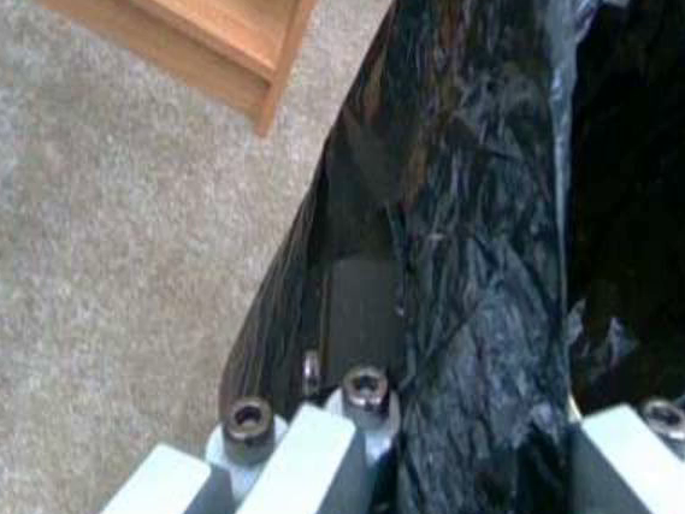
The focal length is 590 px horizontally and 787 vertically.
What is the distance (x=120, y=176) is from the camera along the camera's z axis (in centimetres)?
51.9

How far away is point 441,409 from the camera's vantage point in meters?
0.084

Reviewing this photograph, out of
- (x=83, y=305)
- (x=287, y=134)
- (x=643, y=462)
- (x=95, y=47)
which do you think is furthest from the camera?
(x=287, y=134)

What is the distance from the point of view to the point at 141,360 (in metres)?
0.458

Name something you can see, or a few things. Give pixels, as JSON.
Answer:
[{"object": "black bag", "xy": [482, 214]}]

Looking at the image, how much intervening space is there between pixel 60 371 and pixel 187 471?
15.65 inches

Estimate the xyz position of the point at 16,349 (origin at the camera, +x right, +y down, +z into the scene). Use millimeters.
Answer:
(-231, 49, 423)

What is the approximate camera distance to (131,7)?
554 mm

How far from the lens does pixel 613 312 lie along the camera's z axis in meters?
0.222

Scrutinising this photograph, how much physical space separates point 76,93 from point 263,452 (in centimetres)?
51.9

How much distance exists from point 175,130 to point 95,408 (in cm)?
22.0

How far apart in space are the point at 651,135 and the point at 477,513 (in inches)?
6.14

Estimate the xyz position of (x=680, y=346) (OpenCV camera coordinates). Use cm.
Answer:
(12.6, 2.5, 21.4)

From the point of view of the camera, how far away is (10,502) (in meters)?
0.384

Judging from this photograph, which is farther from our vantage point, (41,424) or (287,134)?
(287,134)

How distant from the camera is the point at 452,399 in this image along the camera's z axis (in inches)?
3.28

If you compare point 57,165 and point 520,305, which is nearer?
point 520,305

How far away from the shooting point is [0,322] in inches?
16.79
